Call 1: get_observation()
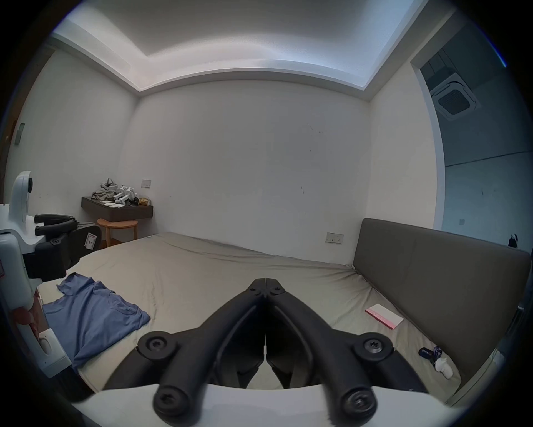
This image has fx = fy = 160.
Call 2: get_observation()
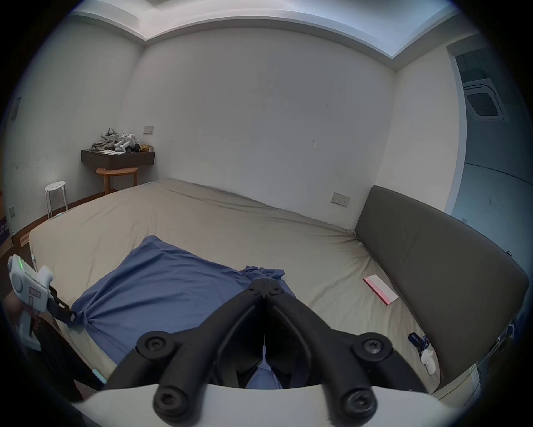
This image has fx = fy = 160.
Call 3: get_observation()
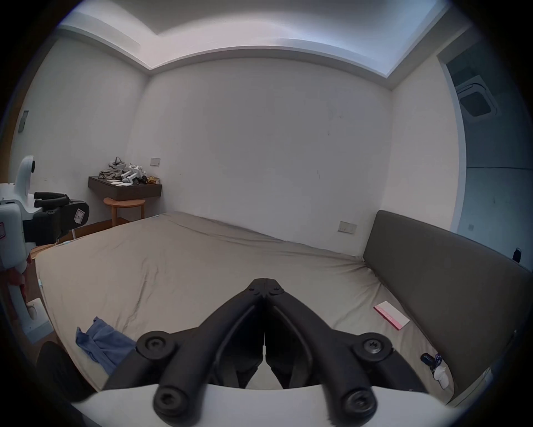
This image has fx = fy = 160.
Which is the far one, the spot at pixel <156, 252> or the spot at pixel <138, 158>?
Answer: spot at pixel <138, 158>
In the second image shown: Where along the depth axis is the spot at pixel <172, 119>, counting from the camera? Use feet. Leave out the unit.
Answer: 4.2
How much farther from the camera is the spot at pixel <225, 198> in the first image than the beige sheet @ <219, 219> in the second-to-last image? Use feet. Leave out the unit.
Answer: 1.8
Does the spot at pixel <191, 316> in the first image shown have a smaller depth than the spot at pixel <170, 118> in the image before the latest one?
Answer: Yes.
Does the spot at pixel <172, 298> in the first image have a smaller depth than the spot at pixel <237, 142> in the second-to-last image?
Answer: Yes.
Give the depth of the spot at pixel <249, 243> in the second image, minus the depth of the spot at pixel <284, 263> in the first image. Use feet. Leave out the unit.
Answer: -1.6
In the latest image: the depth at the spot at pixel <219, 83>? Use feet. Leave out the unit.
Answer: 4.2
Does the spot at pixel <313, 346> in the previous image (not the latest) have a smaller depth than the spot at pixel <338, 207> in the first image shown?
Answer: Yes.
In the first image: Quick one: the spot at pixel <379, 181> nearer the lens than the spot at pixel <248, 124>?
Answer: Yes.
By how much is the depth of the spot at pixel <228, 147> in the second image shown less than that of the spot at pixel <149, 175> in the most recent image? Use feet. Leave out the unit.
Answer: 0.8
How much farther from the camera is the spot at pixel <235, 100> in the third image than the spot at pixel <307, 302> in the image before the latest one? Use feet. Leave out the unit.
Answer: 2.6
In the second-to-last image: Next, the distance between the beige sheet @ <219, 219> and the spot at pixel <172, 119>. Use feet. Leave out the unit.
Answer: 4.3
